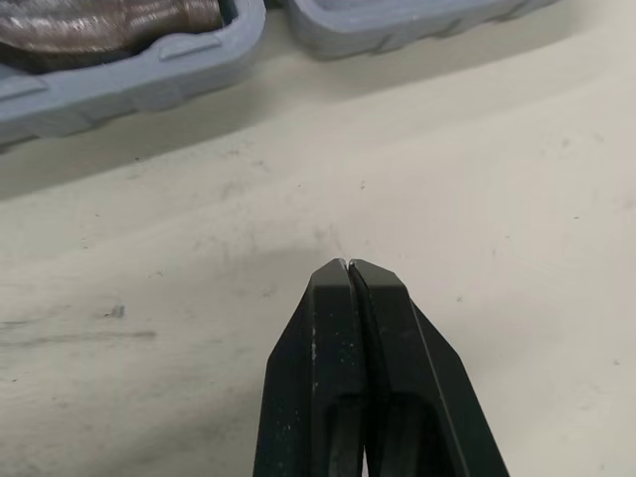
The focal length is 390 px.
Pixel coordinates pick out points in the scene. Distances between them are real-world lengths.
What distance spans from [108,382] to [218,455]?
0.116ft

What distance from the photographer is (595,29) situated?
14.5 cm

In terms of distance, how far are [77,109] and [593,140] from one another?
0.17 meters

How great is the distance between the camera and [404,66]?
0.419 ft

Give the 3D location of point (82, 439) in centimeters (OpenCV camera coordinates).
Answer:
(-6.1, 5.1, 10.0)

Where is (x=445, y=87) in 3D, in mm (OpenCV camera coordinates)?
(43, -51, 130)

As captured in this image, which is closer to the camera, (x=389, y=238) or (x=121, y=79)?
(x=121, y=79)

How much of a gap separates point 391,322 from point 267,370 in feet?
0.07

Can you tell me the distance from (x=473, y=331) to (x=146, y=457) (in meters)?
0.10

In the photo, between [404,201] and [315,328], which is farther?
[404,201]

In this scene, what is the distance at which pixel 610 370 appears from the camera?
0.425ft

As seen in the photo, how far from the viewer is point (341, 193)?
0.12 m

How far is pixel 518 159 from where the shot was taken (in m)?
0.13

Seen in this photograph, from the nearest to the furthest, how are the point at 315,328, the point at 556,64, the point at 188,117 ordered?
1. the point at 315,328
2. the point at 188,117
3. the point at 556,64

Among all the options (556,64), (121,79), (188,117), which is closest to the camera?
(121,79)

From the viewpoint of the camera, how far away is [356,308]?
0.07 meters

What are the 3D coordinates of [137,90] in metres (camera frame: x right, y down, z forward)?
(-0.045, -0.037, 0.096)

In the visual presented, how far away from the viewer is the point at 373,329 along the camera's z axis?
0.07 m

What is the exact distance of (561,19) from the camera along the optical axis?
0.14m

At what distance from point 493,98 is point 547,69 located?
0.087 feet

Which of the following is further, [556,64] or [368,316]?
[556,64]

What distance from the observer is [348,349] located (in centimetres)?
6.4
